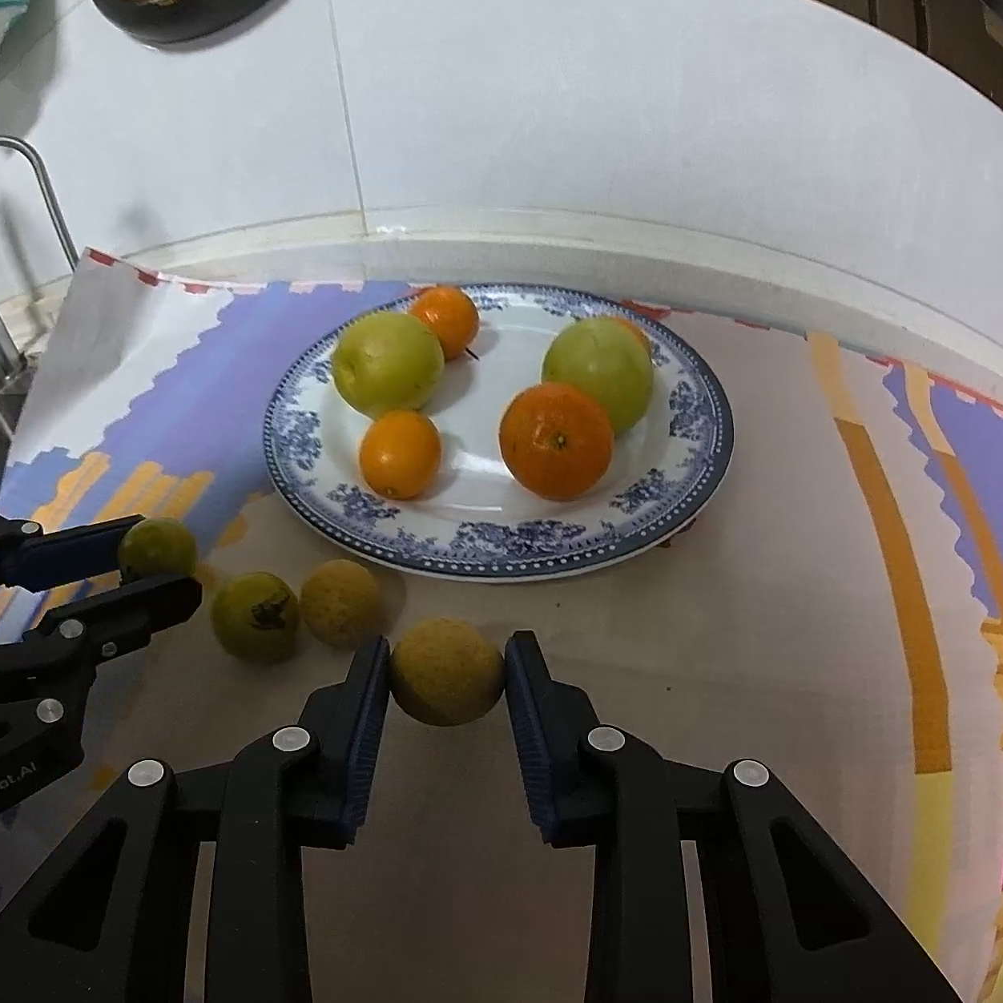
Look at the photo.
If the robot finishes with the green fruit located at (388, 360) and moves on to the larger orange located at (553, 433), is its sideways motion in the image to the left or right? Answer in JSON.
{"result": "right"}

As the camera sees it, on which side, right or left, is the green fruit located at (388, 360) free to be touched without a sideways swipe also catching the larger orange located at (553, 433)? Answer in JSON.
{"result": "left"}

